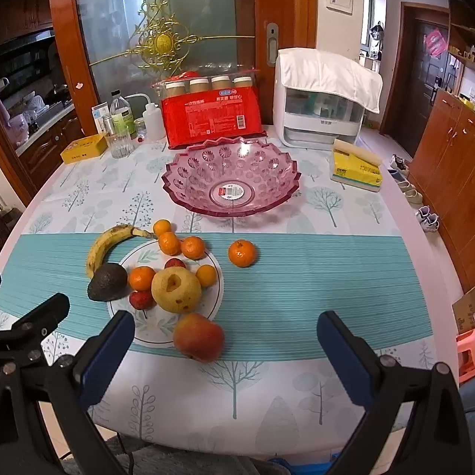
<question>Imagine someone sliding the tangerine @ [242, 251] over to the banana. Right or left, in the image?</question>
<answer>left</answer>
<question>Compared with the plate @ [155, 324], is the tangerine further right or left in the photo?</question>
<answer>right</answer>
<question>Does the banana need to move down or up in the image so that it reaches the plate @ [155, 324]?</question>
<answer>down</answer>
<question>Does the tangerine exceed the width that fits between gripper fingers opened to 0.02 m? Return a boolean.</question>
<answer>true</answer>
